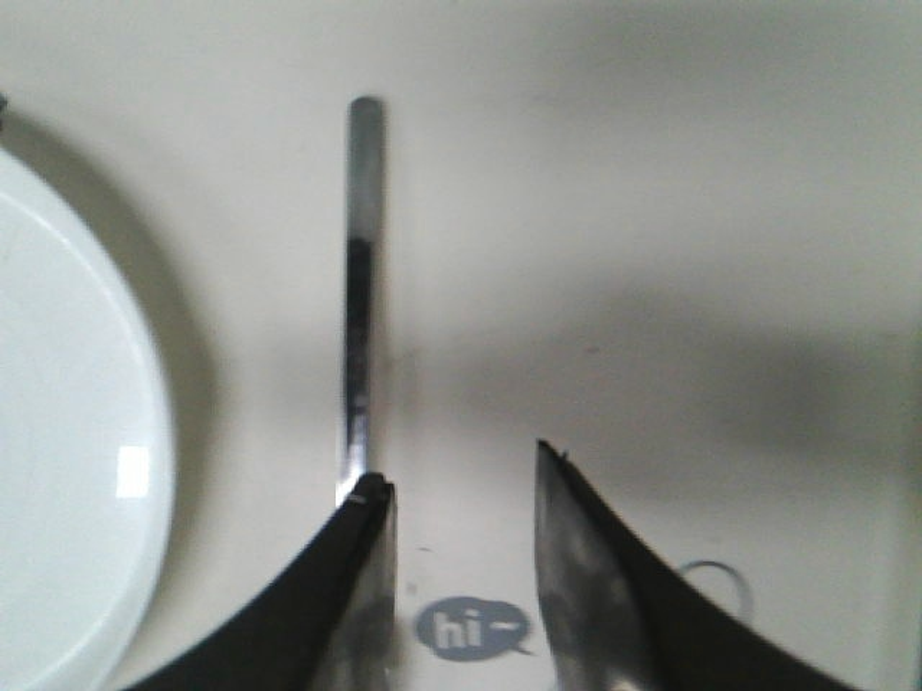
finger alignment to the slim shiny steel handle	left: 1.1 inches; up: 2.3 inches
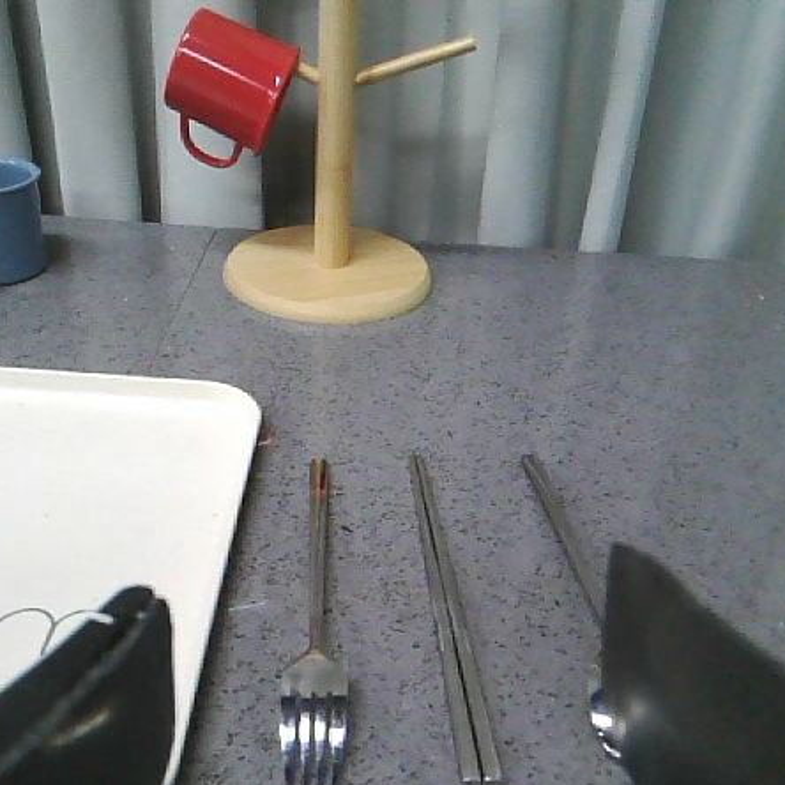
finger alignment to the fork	left: 1.1 inches; down: 5.6 inches
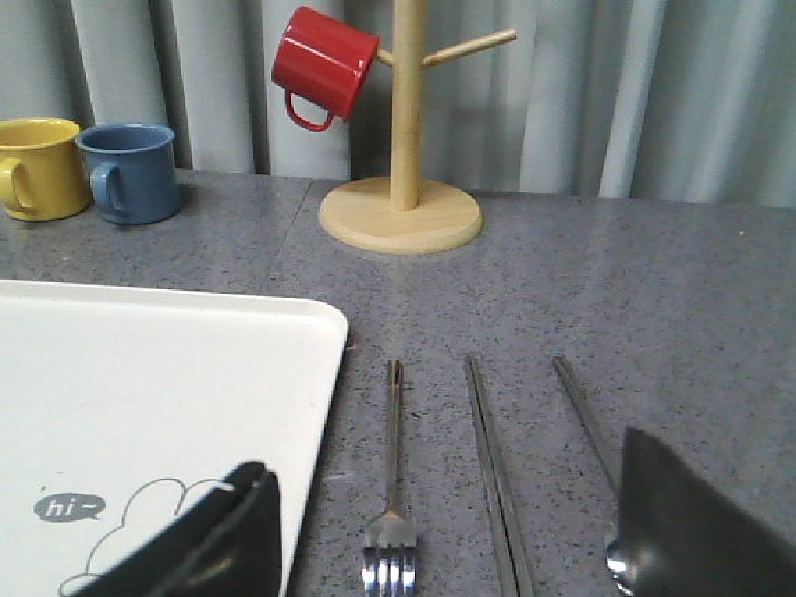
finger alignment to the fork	left: 1.1 inches; down: 5.5 inches
